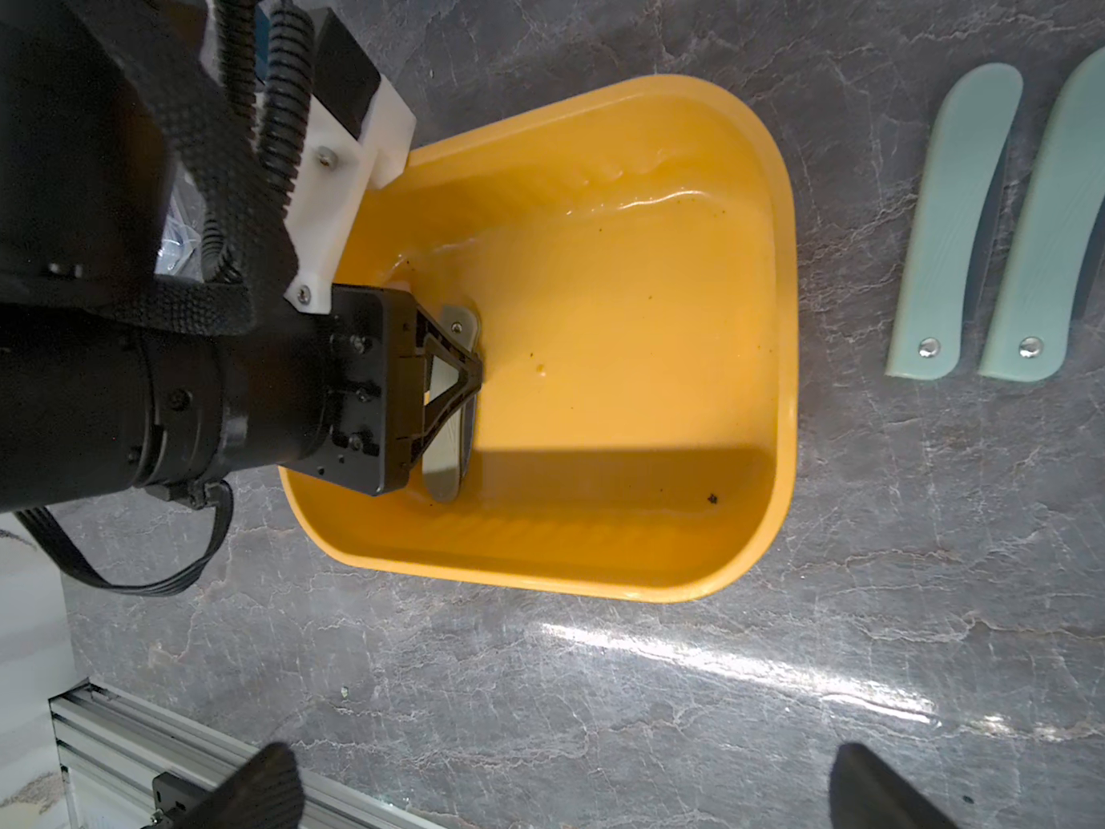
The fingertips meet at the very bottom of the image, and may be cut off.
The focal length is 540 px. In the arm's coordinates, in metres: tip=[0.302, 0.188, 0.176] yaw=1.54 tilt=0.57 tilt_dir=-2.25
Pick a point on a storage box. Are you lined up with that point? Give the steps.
Storage box: at (694, 573)
Spot straight below the gripper: (697, 589)
Offset right in the picture ≈ -0.003 m
Offset up in the picture ≈ 0.002 m
Picture right, in the arm's axes = (cos(yaw), sin(yaw)) = (cos(1.54), sin(1.54)) = (0.031, 1.000)
Picture up, in the arm's axes = (-sin(yaw), cos(yaw)) = (-1.000, 0.031)
Move = offset right × picture right + offset up × picture up = -0.003 × (0.031, 1.000) + 0.002 × (-1.000, 0.031) = (-0.002, -0.003) m
New position = tip + move = (0.302, 0.188) + (-0.002, -0.003) = (0.300, 0.185) m
Length of the move = √((-0.002)² + (-0.003)²) = 0.004 m
Lined up (within 0.02 m)? 0.004 < 0.02, so yes
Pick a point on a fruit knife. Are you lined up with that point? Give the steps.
Fruit knife: at (444, 481)
Spot straight below the gripper: (697, 589)
Offset right in the picture ≈ -0.154 m
Offset up in the picture ≈ 0.015 m
Picture right, in the arm's axes = (cos(yaw), sin(yaw)) = (cos(1.54), sin(1.54)) = (0.031, 1.000)
Picture up, in the arm's axes = (-sin(yaw), cos(yaw)) = (-1.000, 0.031)
Move = offset right × picture right + offset up × picture up = -0.154 × (0.031, 1.000) + 0.015 × (-1.000, 0.031) = (-0.020, -0.154) m
New position = tip + move = (0.302, 0.188) + (-0.020, -0.154) = (0.282, 0.034) m
Length of the move = √((-0.020)² + (-0.154)²) = 0.155 m
Lined up (within 0.02 m)? 0.155 ≥ 0.02, so no
